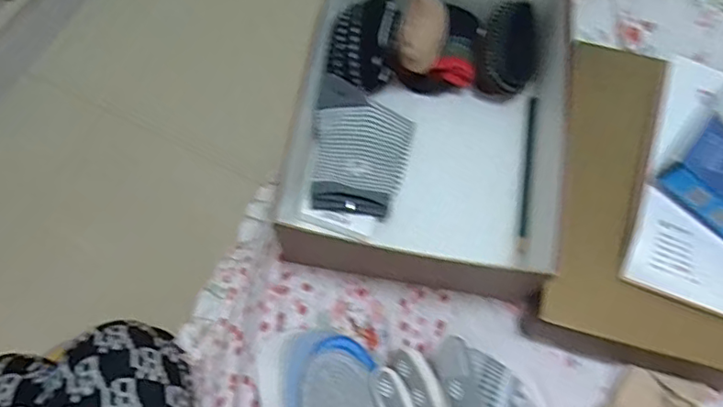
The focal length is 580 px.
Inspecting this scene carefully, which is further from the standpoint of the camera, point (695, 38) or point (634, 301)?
point (695, 38)

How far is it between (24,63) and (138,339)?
88.9 cm

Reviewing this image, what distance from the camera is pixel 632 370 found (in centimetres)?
47.3

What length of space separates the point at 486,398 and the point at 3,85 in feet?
3.65

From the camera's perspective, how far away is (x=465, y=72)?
56.3 cm

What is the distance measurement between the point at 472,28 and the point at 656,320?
328mm

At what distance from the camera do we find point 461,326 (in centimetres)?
50.1

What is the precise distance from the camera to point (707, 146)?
46.6 centimetres

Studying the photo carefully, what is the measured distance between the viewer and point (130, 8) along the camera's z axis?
4.198 feet

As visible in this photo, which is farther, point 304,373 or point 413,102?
point 413,102

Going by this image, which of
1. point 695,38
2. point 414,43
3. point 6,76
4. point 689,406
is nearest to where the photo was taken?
point 689,406

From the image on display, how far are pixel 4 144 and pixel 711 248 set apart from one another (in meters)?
1.25

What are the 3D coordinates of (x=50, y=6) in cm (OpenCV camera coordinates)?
(-61.2, -38.6, 113.0)

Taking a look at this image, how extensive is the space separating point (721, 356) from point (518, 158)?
0.23 meters

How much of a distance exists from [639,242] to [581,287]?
0.06 m

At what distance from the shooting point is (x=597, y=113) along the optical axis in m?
0.55

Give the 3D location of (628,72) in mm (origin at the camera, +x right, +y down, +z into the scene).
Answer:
(260, -127, 561)

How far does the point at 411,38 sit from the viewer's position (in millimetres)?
535

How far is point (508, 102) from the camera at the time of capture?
58.5 cm

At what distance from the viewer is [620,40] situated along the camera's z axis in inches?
23.97

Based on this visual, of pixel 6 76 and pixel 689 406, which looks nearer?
pixel 689 406

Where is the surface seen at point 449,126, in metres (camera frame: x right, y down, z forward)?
(0.087, -0.076, 0.570)

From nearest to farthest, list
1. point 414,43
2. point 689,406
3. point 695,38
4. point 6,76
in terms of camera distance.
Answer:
point 689,406 → point 414,43 → point 695,38 → point 6,76
